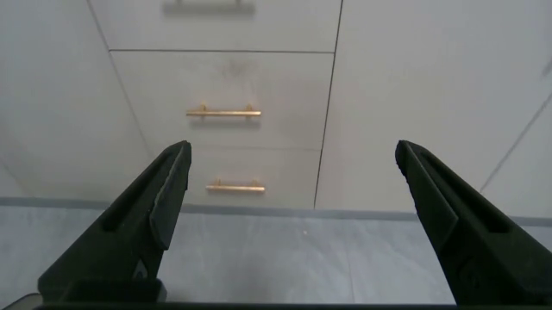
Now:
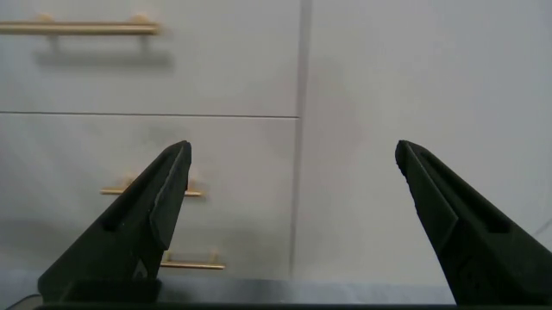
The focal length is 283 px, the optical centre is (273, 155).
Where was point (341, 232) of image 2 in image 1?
[353, 154]
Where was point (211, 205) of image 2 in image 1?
[260, 129]
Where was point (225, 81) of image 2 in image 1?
[285, 25]
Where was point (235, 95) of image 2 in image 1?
[290, 35]
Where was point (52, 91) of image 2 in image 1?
[169, 34]
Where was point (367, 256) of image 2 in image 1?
[372, 178]
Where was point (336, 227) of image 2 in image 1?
[350, 149]
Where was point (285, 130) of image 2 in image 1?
[320, 62]
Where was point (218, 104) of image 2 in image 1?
[278, 42]
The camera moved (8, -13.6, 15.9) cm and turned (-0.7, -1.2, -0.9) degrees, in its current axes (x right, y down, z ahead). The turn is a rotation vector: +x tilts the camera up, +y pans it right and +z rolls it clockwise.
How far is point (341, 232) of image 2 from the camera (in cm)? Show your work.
Match in image 1: (353, 154)
Lens distortion: small
Without the rotation = (353, 154) rotated by (0.7, 1.2, 0.9) degrees = (359, 152)
Disparity in y = 152 − 232 = -80 px
Pixels from centre = 152 − 155 = -3 px
Depth = (focal length × move down − pixels from centre × move ahead) ÷ disparity = (283 × (-13.6) − (-3) × 15.9) ÷ (-80) = (-3848.8 − (-47.7)) ÷ (-80) = -3801.1 ÷ (-80) = 47.5 cm
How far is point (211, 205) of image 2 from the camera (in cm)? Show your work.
Match in image 1: (260, 129)
Lens distortion: small
Without the rotation = (260, 129) rotated by (0.7, 1.2, 0.9) degrees = (266, 125)
Disparity in y = 125 − 205 = -80 px
Pixels from centre = 125 − 155 = -30 px
Depth = (focal length × move down − pixels from centre × move ahead) ÷ disparity = (283 × (-13.6) − (-30) × 15.9) ÷ (-80) = (-3848.8 − (-477)) ÷ (-80) = -3371.8 ÷ (-80) = 42.1 cm
